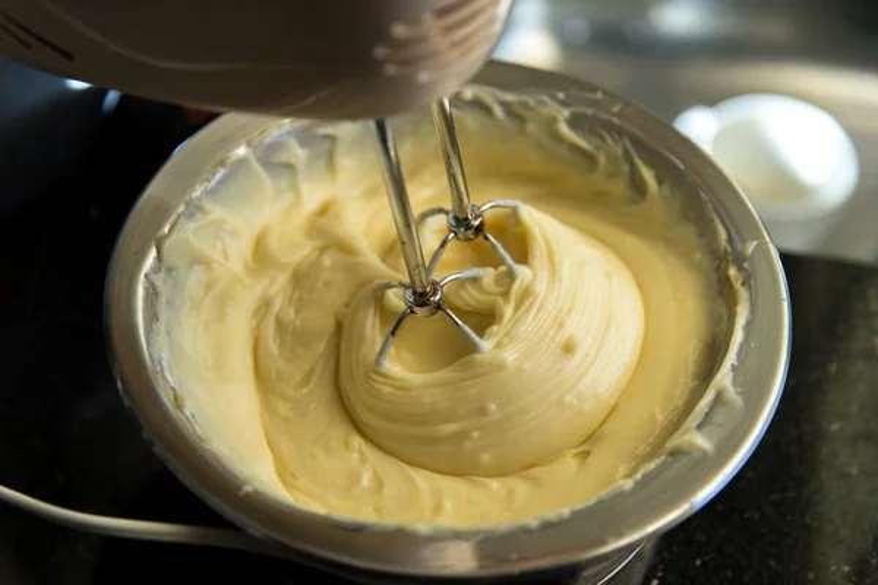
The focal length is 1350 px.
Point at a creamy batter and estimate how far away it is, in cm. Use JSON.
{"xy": [435, 392], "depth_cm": 48.6}
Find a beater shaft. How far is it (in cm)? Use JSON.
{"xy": [401, 211], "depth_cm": 45.1}
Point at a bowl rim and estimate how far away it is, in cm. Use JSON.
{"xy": [455, 547], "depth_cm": 42.5}
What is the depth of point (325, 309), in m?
0.532
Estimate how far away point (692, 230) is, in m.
0.528
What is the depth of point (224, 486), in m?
0.441
